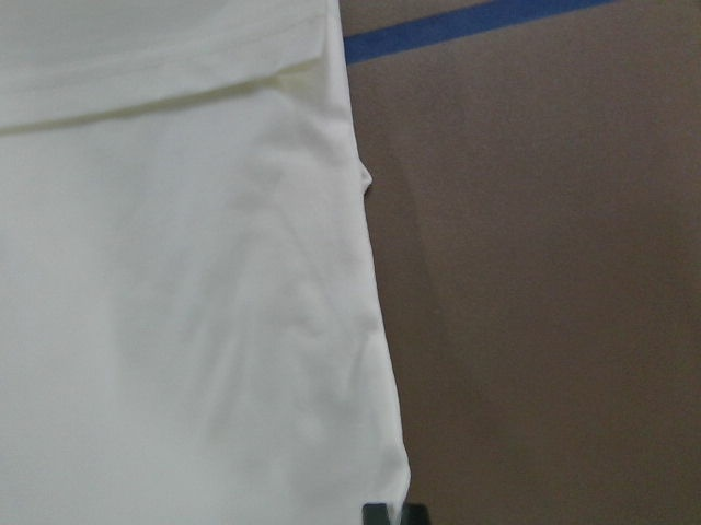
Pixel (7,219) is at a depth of 20.1 centimeters.
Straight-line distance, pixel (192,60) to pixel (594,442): 20.6 centimeters.
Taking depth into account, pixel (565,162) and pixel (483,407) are 9.4 centimeters apart.
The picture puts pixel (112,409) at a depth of 19.6 centimeters.
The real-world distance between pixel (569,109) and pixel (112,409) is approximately 20.4 centimeters.
